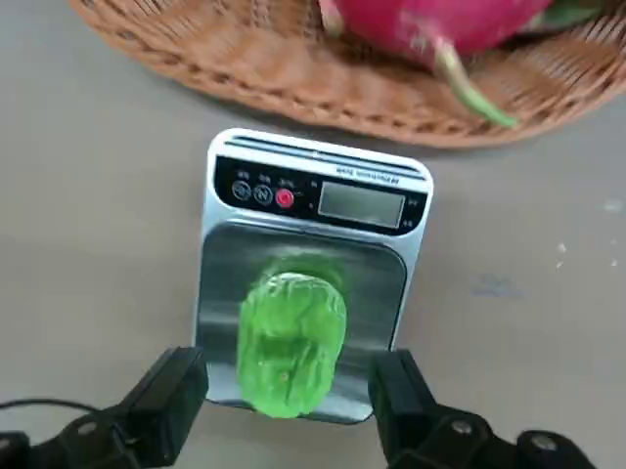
From where the camera stands, is the white electronic scale or the green apple closer?
=> the green apple
width of the green apple? Round it. Don't use digits.
=> six centimetres
